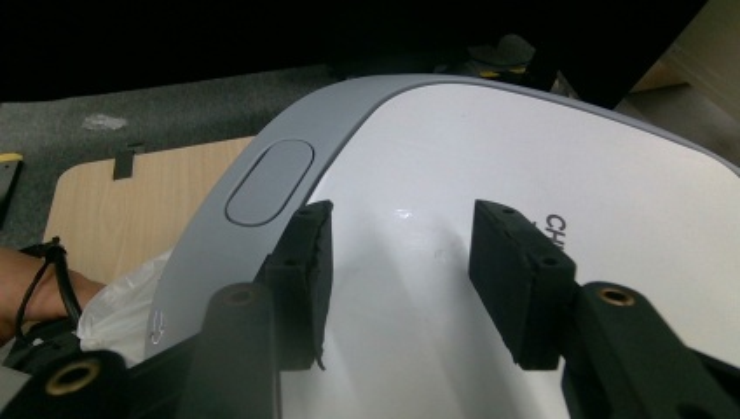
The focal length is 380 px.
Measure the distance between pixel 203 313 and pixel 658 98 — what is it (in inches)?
86.88

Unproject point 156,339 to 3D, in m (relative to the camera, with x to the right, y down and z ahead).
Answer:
(-0.059, 0.036, 0.104)

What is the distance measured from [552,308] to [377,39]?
1550mm

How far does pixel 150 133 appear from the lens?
4.608ft

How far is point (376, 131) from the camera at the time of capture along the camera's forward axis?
6.03 inches

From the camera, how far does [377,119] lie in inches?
6.12

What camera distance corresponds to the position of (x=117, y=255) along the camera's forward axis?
0.39 m

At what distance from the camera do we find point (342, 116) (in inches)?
6.01

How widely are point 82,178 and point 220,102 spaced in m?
1.17

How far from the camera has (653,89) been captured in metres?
1.77

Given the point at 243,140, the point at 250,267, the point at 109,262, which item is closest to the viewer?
the point at 250,267

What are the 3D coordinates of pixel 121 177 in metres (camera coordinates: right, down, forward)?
(-0.296, -0.038, 0.450)

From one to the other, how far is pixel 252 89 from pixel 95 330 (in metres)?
1.58

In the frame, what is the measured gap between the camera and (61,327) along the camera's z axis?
242mm

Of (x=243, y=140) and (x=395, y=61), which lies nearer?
(x=243, y=140)

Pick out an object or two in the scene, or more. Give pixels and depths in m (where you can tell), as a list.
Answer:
- white lid (541, 164)
- grey oval button (269, 182): 0.133 m

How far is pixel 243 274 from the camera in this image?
112 millimetres

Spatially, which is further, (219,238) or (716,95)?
(716,95)
